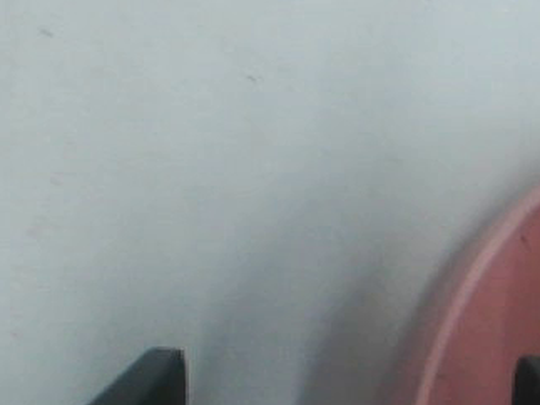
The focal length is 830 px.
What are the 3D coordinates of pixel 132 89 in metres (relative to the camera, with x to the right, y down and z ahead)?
(-0.030, -0.025, 0.188)

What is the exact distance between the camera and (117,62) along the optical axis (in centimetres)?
18.8

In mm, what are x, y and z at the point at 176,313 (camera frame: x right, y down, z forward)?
(-20, 24, 183)

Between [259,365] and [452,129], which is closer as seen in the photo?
[259,365]

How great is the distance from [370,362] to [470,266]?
33 millimetres

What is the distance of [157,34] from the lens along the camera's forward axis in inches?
7.57

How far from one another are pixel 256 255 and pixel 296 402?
0.034 metres

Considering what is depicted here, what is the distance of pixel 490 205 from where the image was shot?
0.213m

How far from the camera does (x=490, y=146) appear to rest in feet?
0.710

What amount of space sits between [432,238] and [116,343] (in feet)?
0.261

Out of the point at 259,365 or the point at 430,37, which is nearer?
the point at 259,365

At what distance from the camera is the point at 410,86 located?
8.35 inches

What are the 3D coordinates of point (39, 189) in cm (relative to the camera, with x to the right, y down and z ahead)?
(-4.7, -0.3, 17.9)

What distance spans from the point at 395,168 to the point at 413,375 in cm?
5.1

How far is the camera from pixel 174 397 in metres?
0.108

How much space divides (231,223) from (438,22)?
0.263 feet

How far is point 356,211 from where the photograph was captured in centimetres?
20.0

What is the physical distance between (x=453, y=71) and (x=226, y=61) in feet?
0.204

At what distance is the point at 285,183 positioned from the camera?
0.643 ft

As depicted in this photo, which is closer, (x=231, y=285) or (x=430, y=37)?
(x=231, y=285)

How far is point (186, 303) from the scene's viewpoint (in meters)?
0.184
